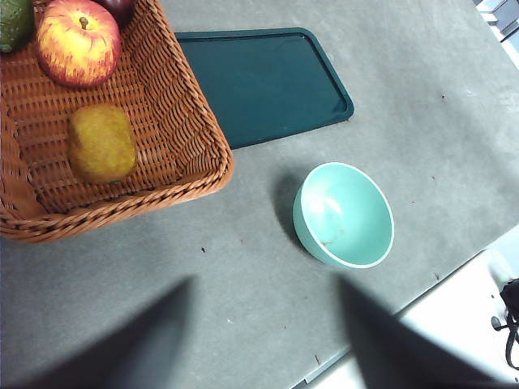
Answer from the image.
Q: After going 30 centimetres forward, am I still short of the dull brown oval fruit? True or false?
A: False
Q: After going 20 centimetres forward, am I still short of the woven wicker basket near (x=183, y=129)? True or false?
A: True
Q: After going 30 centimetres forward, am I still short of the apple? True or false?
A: False
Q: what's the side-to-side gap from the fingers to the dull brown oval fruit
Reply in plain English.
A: I'd say 13.5 centimetres to the left.
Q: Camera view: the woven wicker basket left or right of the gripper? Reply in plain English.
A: Hmm, left.
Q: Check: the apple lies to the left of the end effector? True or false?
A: True
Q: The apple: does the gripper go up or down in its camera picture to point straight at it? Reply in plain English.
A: Shift up, then it points at the apple.
